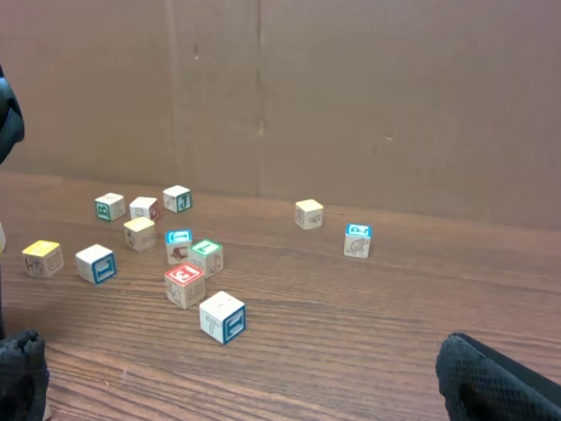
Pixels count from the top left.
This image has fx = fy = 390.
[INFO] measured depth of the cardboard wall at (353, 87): 56 centimeters
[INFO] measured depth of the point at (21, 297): 40 centimeters
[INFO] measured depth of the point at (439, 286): 44 centimeters
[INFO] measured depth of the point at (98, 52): 62 centimeters
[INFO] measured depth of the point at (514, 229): 58 centimeters
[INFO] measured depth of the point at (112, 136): 67 centimeters
